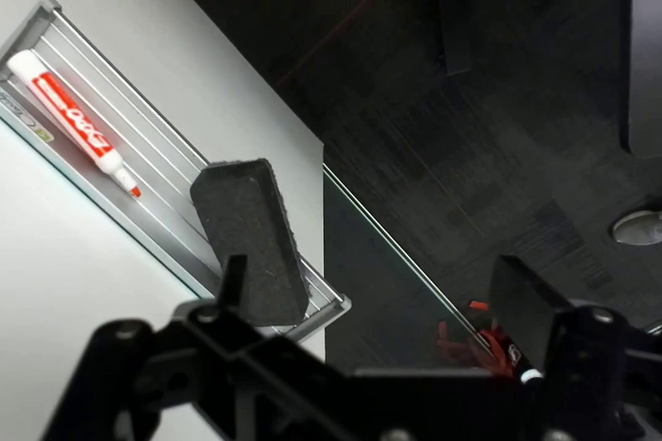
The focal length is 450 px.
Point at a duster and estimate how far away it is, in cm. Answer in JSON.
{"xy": [249, 239], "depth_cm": 30.6}
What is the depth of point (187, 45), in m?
0.905
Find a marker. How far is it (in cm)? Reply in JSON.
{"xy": [72, 120], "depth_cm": 30.5}
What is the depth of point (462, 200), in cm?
146.0
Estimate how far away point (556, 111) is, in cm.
133.3
